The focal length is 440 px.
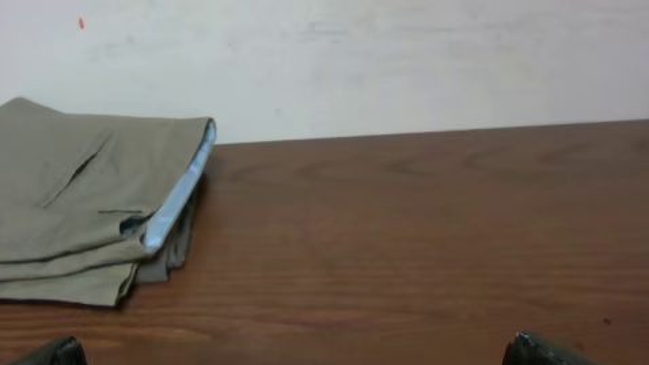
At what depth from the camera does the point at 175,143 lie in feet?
1.50

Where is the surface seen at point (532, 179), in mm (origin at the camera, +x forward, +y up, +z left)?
(522, 3, -238)

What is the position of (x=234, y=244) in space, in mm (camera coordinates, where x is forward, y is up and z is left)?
(408, -59, 85)

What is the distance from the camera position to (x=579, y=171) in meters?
0.54

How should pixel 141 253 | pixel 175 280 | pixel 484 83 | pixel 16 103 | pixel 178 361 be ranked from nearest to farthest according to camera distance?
pixel 178 361
pixel 141 253
pixel 175 280
pixel 16 103
pixel 484 83

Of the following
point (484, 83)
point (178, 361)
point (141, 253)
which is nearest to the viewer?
point (178, 361)

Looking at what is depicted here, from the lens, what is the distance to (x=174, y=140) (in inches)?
18.12

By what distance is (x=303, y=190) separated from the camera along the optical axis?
0.50m

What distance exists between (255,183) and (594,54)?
485 millimetres

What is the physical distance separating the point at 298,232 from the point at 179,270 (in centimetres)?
11.6

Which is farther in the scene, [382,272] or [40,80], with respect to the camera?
[40,80]

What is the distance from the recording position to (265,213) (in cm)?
45.6

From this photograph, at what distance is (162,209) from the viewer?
382mm

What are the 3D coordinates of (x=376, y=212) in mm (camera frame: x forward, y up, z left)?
(459, -31, -53)

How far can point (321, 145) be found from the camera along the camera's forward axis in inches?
23.74

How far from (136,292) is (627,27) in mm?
674

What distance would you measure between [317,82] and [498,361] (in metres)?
0.40

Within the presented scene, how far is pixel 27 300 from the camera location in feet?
1.12

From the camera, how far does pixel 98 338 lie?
0.31 metres

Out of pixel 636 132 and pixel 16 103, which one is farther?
pixel 636 132

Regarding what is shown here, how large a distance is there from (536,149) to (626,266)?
0.779ft

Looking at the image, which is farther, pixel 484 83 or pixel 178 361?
pixel 484 83

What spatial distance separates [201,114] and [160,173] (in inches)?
6.88
